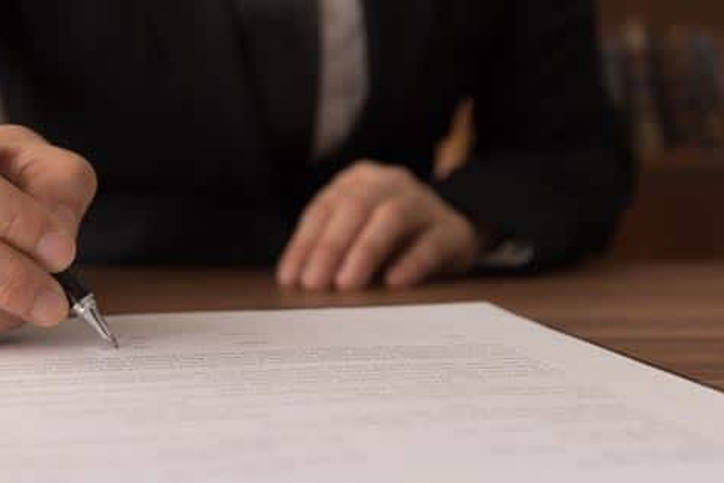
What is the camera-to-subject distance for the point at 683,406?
454 millimetres

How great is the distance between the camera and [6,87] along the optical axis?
3.78 ft

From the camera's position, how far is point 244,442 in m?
0.39

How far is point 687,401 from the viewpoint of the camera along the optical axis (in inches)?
18.3

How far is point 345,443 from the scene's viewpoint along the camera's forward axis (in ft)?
1.29

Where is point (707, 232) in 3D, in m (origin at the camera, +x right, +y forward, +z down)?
(0.64, 2.62, -0.02)

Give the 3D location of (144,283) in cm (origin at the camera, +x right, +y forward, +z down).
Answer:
(-13, 85, 3)

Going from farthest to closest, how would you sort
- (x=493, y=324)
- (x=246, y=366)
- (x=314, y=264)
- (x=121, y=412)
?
(x=314, y=264), (x=493, y=324), (x=246, y=366), (x=121, y=412)

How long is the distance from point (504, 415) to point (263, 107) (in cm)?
67

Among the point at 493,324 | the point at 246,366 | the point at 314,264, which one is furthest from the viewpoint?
the point at 314,264

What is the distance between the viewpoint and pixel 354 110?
45.7 inches

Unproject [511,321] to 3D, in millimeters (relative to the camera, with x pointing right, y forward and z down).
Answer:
(70, 661, 38)

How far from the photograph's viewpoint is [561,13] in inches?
49.4

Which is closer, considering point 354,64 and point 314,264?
point 314,264

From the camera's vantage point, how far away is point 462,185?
97 cm

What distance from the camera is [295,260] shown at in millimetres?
850

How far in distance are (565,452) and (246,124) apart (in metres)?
0.70

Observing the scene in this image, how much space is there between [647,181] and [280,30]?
5.29ft

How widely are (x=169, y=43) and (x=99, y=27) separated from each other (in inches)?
2.6

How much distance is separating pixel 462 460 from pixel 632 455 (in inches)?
1.8

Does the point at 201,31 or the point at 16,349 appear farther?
the point at 201,31

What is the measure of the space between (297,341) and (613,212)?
1.73 feet

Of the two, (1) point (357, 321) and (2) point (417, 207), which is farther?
(2) point (417, 207)
